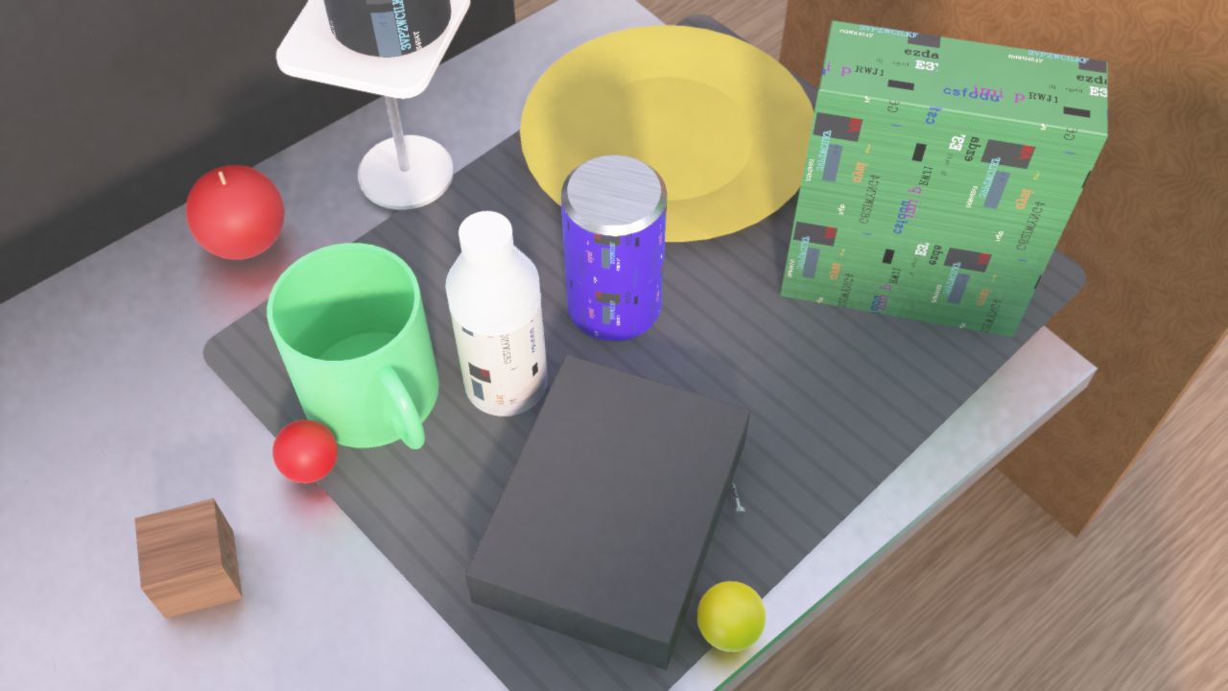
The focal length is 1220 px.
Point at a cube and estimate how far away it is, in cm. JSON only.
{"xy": [187, 559], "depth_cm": 70.4}
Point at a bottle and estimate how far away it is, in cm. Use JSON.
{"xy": [497, 318], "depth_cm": 71.7}
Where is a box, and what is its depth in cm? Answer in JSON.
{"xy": [610, 511], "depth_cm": 72.1}
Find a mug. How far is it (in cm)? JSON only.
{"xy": [350, 323], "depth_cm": 82.8}
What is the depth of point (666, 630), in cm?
68.0
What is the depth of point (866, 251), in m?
0.803
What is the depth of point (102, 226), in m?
1.089
